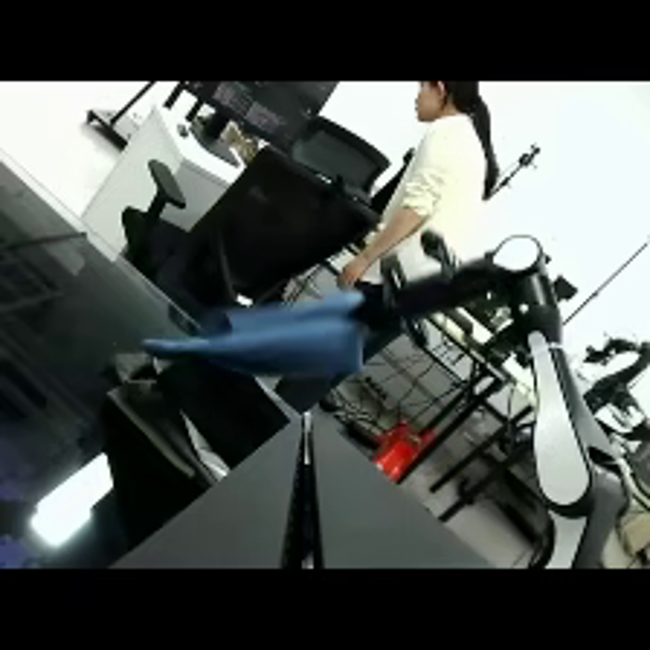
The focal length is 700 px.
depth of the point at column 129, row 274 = 4.2 feet
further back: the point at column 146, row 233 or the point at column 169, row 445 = the point at column 146, row 233
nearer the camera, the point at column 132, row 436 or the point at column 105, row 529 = the point at column 105, row 529
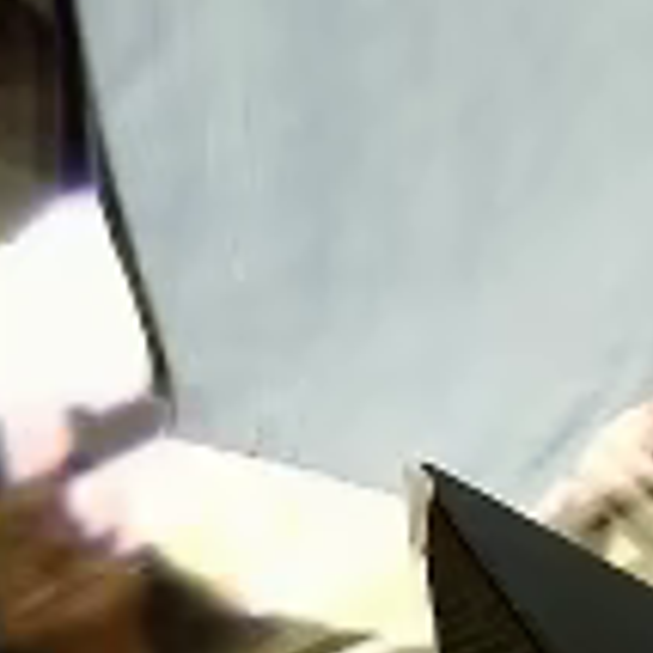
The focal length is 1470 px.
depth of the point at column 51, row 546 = 0.8 feet
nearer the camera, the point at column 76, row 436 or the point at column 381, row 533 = the point at column 76, row 436
